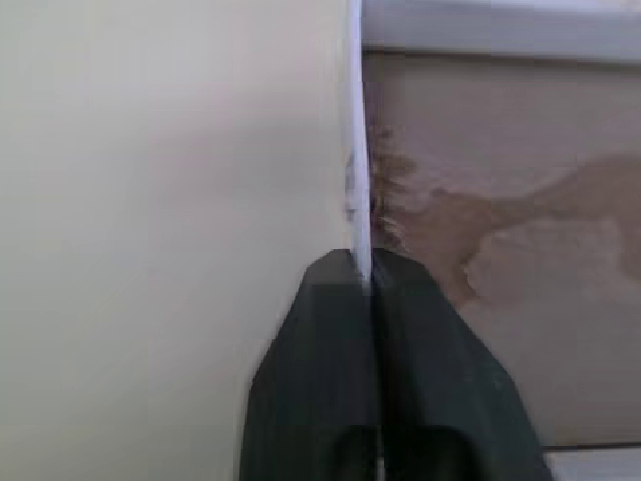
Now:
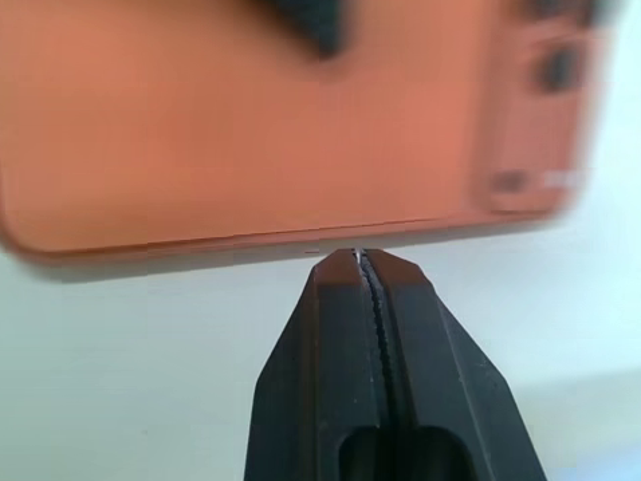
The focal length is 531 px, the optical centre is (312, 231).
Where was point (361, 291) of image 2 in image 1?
on the gripper
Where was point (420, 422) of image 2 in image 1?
on the gripper
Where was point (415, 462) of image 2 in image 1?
on the gripper
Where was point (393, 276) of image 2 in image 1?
on the gripper
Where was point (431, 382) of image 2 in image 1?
on the gripper
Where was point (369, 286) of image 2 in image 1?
on the gripper
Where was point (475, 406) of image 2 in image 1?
on the gripper
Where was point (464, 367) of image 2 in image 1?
on the gripper
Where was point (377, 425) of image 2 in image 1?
on the gripper
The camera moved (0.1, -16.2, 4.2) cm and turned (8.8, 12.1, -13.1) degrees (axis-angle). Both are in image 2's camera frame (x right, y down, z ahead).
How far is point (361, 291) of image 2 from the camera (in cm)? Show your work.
Same point in image 1: it moves with the camera, so can't triangulate
Depth by eye ≈ 7.7 cm
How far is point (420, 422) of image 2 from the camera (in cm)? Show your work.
Same point in image 1: it moves with the camera, so can't triangulate
Depth by eye ≈ 5.8 cm
